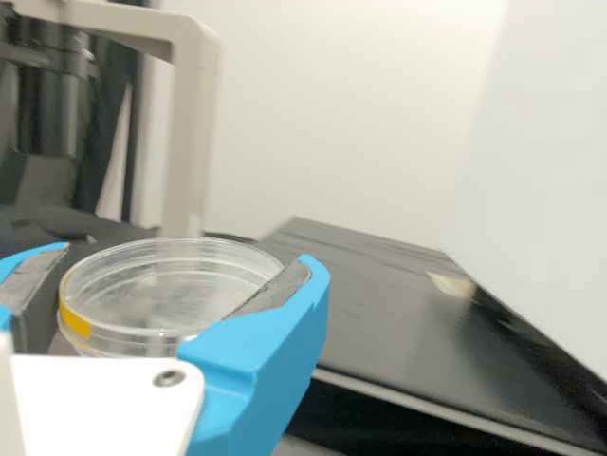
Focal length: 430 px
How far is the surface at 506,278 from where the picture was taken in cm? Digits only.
43.5

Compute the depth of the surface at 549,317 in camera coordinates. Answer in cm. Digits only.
35.6

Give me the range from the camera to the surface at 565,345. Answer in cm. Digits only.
33.1

